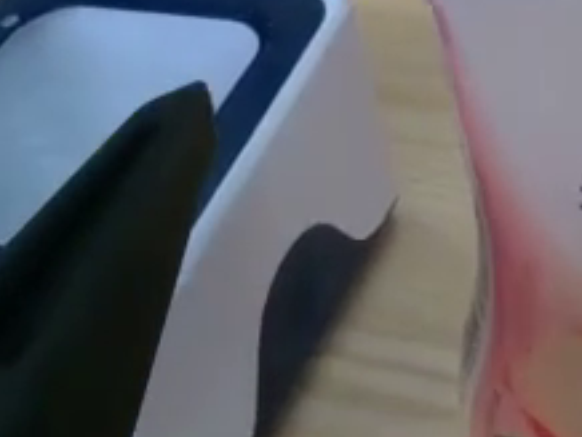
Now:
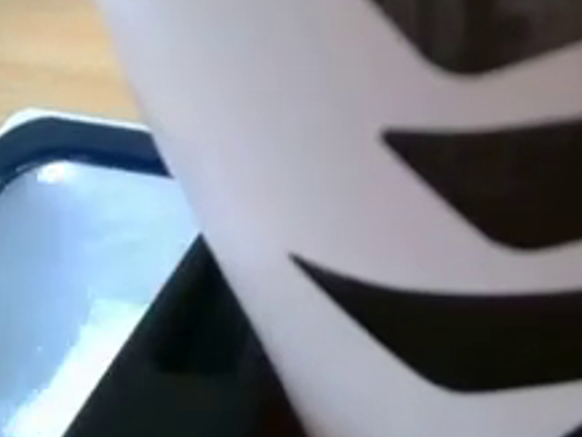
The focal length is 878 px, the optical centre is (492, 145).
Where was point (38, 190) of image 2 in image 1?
[44, 32]
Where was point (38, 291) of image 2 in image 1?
[50, 117]
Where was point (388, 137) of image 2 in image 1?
moved
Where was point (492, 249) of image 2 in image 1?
moved
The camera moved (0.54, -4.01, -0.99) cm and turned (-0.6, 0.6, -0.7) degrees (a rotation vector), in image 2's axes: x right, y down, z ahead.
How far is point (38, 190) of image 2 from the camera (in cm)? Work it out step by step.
Same point in image 1: (44, 32)
Lens distortion: small
With the camera's turn undone = (44, 32) rotated by (0.6, -0.6, 0.7) degrees = (33, 16)
Disparity in y = 16 - 190 = -174 px
Pixels from centre = 16 - 145 = -129 px
Depth = (focal length * move down - pixels from centre * move ahead) / disparity = (878 * (-4.01) - (-129) * (-0.99)) / (-174) = (-3520.78 - 127.71) / (-174) = -3648.49 / (-174) = 21.0 cm
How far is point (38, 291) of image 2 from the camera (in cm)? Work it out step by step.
Same point in image 1: (50, 117)
Lens distortion: small
With the camera's turn undone = (50, 117) rotated by (0.6, -0.6, 0.7) degrees = (39, 102)
Disparity in y = 102 - 291 = -189 px
Pixels from centre = 102 - 145 = -43 px
Depth = (focal length * move down - pixels from centre * move ahead) / disparity = (878 * (-4.01) - (-43) * (-0.99)) / (-189) = (-3520.78 - 42.57) / (-189) = -3563.35 / (-189) = 18.9 cm
